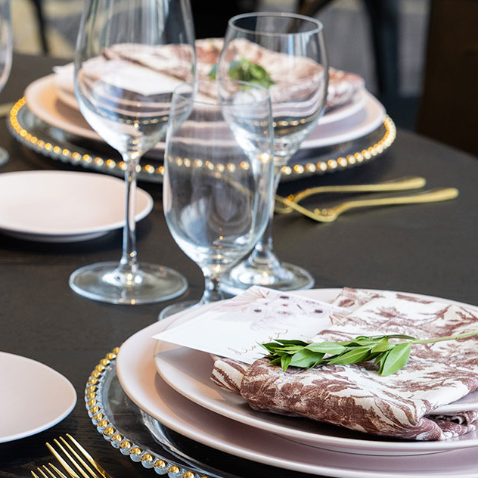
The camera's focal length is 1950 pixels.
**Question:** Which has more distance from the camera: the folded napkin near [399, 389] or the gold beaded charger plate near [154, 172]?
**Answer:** gold beaded charger plate

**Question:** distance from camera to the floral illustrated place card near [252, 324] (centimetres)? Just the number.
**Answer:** 123.4

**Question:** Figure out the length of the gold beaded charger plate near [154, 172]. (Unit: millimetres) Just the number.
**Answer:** 322

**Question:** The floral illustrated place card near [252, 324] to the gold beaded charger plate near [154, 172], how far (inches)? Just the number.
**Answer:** 15.4

